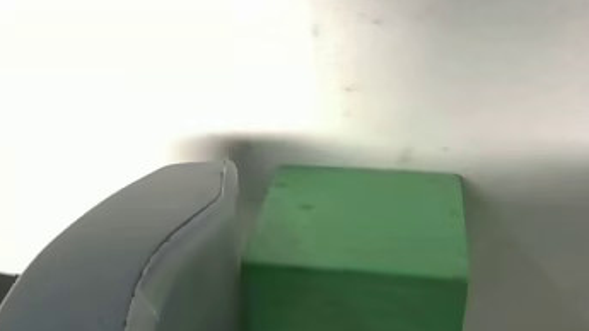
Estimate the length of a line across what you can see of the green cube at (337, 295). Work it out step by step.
Real size: about 3.9 cm
Edge pixels: (242, 290), (465, 303)
Size in pixels = sqrt((465 - 242)^2 + (303 - 290)^2) = 223 px
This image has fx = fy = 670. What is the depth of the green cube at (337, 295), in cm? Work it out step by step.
Distance = focal length * real size / size in pixels = 670 * 3.9 / 223 = 11.7 cm
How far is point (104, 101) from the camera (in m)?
0.156
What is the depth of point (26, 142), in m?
0.167
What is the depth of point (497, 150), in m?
0.140
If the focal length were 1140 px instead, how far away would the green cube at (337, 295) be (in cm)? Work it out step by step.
Distance = focal length * real size / size in pixels = 1140 * 3.9 / 223 = 19.9 cm
